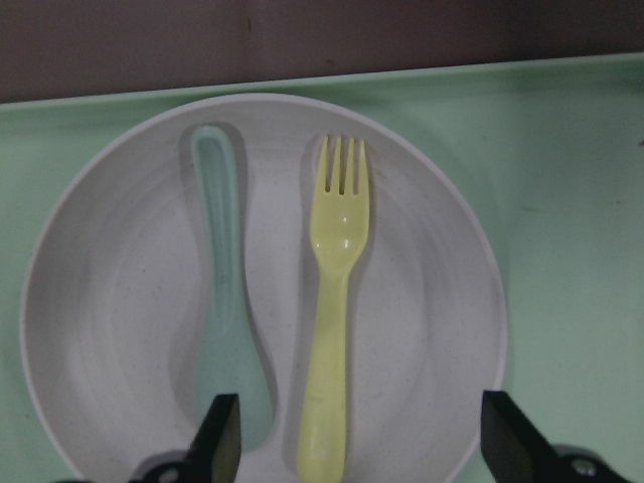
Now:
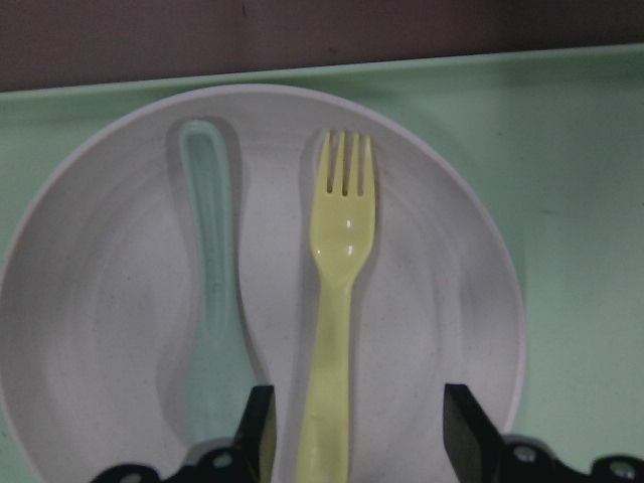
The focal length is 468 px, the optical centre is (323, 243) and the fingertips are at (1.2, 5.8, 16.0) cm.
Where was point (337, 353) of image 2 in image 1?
[334, 340]
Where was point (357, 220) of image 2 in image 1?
[353, 217]
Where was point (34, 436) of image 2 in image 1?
[57, 415]
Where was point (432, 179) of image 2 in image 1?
[421, 179]
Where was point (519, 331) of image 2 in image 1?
[501, 319]
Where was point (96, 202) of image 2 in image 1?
[114, 201]
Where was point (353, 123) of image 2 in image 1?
[349, 128]
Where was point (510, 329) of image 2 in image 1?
[494, 318]
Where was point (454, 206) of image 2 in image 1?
[441, 204]
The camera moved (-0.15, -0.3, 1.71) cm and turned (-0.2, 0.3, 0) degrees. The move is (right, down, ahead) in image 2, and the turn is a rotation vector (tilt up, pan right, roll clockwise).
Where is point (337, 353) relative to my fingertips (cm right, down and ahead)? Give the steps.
Match in image 1: (334, 340)
Lens distortion: small
Corrected for the turn = (334, 340) rotated by (0.2, -0.3, 0) degrees = (332, 338)
Shift in y = 338 − 353 = -15 px
Pixels from centre = 338 − 243 = 95 px
Depth = (focal length × move down − pixels from centre × move ahead) / shift = (468 × (-0.3) − 95 × 1.71) / (-15) = (-140.4 − 162.45) / (-15) = -302.85 / (-15) = 20.2 cm
Right of the camera = (x − centre x) × depth / focal length = (337 − 323) × 20.2 / 468 = 0.6 cm
Down from the camera = (y − centre y) × depth / focal length = (353 − 243) × 20.2 / 468 = 4.7 cm
From the fingertips = (right, down, depth) − fingertips = (0.6, 4.7, 20.2) − (1.2, 5.8, 16.0) = (-0.6, -1.1, 4.2) cm
Between the fingers? no
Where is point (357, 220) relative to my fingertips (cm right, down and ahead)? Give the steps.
Match in image 1: (353, 217)
Lens distortion: small
Corrected for the turn = (353, 217) rotated by (0.2, -0.3, 0) degrees = (351, 215)
Shift in x = 351 − 357 = -6 px, too small to triangulate
Estimated depth ≈ 18.5 cm
Right of the camera = (x − centre x) × depth / focal length = (357 − 323) × 18.5 / 468 = 1.3 cm
Down from the camera = (y − centre y) × depth / focal length = (220 − 243) × 18.5 / 468 = -0.9 cm
From the fingertips = (right, down, depth) − fingertips = (1.3, -0.9, 18.5) − (1.2, 5.8, 16.0) = (0.1, -6.7, 2.5) cm
Between the fingers? no
